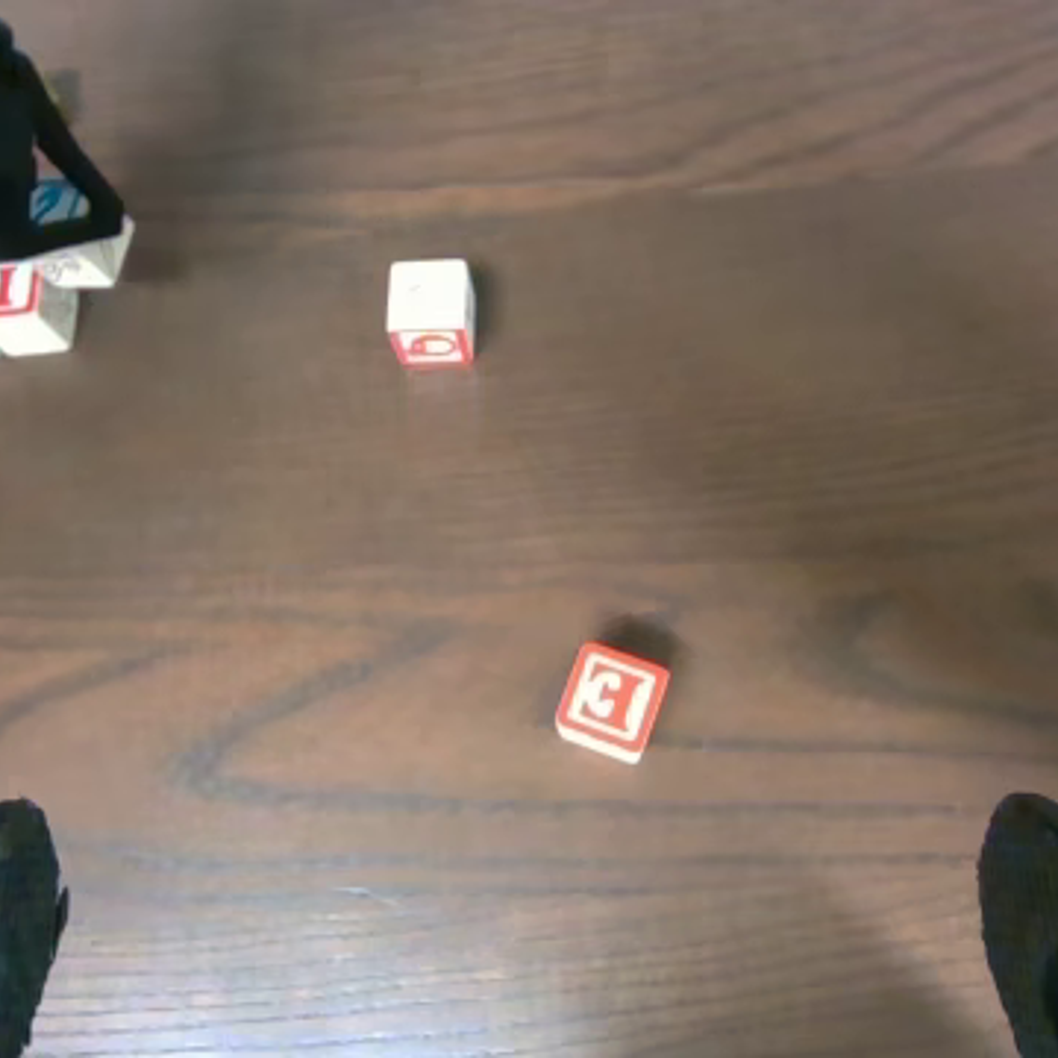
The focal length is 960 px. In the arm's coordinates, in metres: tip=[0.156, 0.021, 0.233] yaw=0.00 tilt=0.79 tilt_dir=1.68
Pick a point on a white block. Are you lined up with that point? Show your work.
White block: pixel (22, 318)
Going straight down, the gripper lands at: (587, 882)
Offset right in the image ≈ -0.222 m
Offset up in the image ≈ 0.213 m
Image right, in the arm's axes = (cos(yaw), sin(yaw)) = (cos(0.00), sin(0.00)) = (1.000, 0.000)
Image up, in the arm's axes = (-sin(yaw), cos(yaw)) = (0.000, 1.000)
Move = offset right × image right + offset up × image up = -0.222 × (1.000, 0.000) + 0.213 × (0.000, 1.000) = (-0.222, 0.213) m
New position = tip + move = (0.156, 0.021) + (-0.222, 0.213) = (-0.066, 0.234) m
Distance to move = √((-0.222)² + 0.213²) = 0.308 m
Lined up (within 0.02 m)? 0.308 ≥ 0.02, so no
